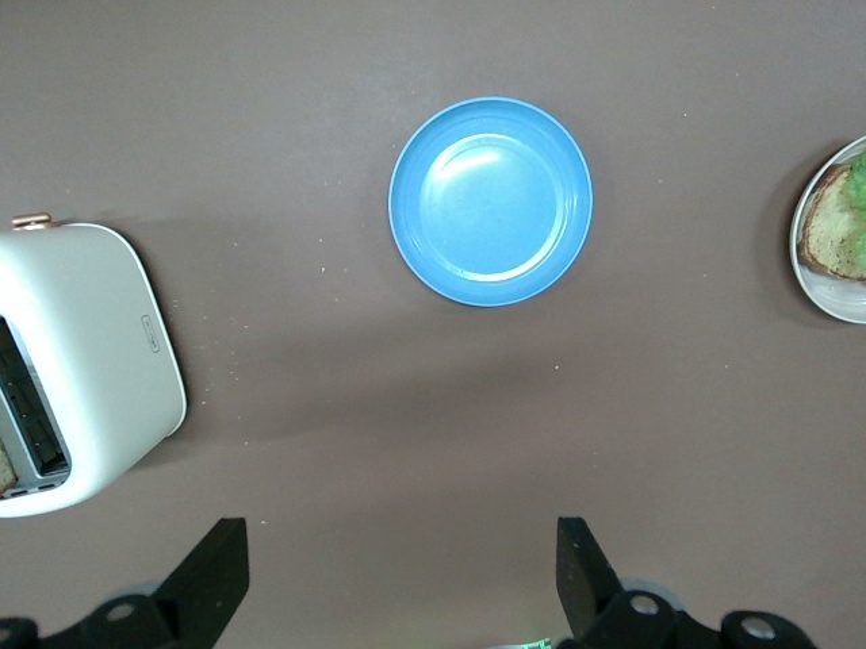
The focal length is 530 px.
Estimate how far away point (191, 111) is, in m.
0.50
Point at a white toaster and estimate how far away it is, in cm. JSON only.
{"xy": [91, 386], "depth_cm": 40.7}
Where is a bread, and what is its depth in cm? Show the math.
Pixel: (834, 226)
Edge pixels: (832, 165), (832, 273)
Apparent size = 273 - 165 = 108 px
Actual size ≈ 10.8 cm
Distance from the camera = focal length · actual size / apparent size = 530 · 10.8 / 108 = 53.0 cm
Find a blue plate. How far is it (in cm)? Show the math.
Pixel: (491, 185)
Edge pixels: (417, 275), (563, 128)
Apparent size = √((563 - 417)² + (275 - 128)²) = 207 px
Actual size ≈ 19.7 cm
Distance from the camera = focal length · actual size / apparent size = 530 · 19.7 / 207 = 50.4 cm
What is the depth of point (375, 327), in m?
0.55
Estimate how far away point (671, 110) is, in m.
0.51
